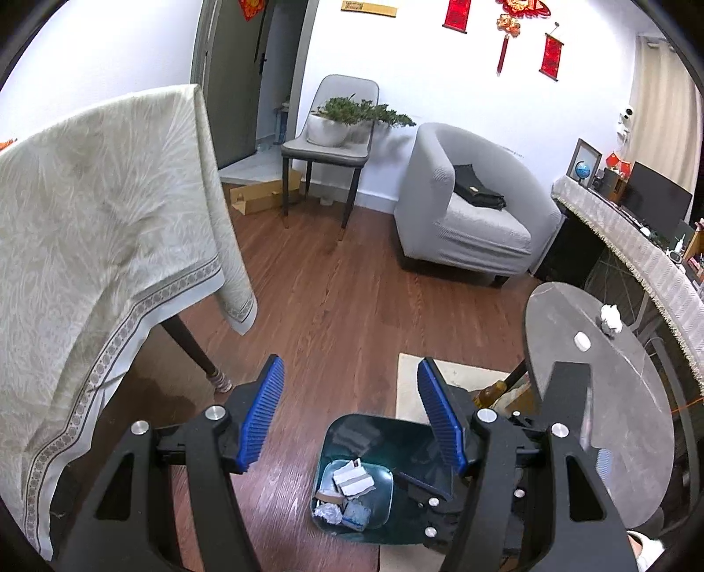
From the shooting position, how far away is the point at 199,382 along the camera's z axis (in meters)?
0.666

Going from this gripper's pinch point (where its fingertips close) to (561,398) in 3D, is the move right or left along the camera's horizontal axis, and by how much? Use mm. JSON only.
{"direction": "right", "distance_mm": 116}

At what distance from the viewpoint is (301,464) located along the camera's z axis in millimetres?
566

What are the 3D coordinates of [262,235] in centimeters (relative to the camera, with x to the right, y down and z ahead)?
(-43.7, -27.9, 127.3)

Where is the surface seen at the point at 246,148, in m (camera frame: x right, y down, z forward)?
(-1.014, -1.389, 2.235)

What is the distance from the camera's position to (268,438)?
600mm

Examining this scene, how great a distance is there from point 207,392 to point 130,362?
478 mm

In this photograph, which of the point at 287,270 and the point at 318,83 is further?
the point at 318,83

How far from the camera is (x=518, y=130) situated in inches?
46.10

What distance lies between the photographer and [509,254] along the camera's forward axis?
107.9 cm

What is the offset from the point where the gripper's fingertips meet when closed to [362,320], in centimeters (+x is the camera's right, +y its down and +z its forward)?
(4.6, 7.2, 83.9)

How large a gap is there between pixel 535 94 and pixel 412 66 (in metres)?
0.768

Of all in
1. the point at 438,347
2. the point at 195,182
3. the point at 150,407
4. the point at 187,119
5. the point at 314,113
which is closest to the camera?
the point at 187,119

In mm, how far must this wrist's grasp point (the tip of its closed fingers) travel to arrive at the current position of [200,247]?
278

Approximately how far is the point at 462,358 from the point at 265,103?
9.552 feet

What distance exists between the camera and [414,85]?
45.46 inches

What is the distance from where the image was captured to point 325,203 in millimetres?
1650

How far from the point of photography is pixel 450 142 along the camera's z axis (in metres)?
1.210

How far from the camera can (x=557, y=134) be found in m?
1.096

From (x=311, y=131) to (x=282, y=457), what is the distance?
4.311 feet

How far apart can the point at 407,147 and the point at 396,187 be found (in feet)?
0.887

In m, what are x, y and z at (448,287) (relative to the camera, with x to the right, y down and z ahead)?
(0.462, -0.018, 1.211)

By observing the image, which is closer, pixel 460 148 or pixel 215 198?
pixel 215 198

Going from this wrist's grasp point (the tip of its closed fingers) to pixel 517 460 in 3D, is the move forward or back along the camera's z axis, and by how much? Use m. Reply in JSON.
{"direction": "back", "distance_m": 0.074}

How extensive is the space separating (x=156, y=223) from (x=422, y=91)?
1.527m

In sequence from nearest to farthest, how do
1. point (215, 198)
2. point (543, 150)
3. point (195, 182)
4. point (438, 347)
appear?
point (195, 182) < point (215, 198) < point (438, 347) < point (543, 150)

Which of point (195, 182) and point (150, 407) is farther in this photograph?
point (150, 407)
